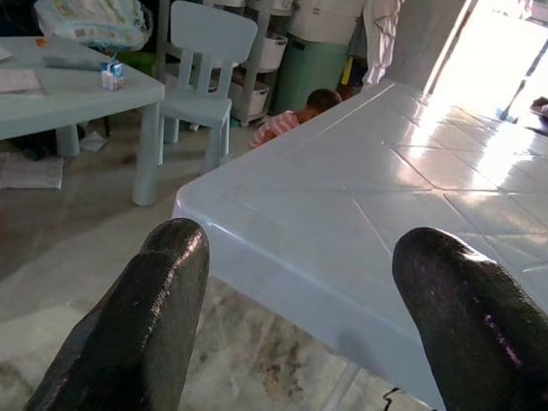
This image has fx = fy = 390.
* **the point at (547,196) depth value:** 487 mm
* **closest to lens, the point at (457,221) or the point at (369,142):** the point at (457,221)
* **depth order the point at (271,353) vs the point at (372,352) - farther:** the point at (271,353)
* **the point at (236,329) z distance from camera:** 1103 mm
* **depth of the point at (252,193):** 299 mm
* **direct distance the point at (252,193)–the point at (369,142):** 230 mm
